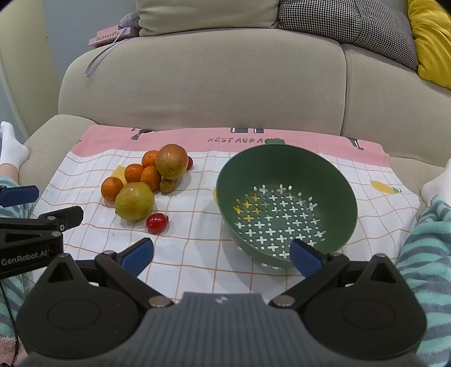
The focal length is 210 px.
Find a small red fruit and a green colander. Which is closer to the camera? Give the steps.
Small red fruit: pixel (157, 222), depth ≈ 31.1 cm
Green colander: pixel (279, 192), depth ≈ 36.2 cm
Comparison: 31.1 < 36.2
Closer to the camera: small red fruit
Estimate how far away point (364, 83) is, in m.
0.43
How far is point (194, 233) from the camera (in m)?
0.31
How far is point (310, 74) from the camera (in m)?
0.45
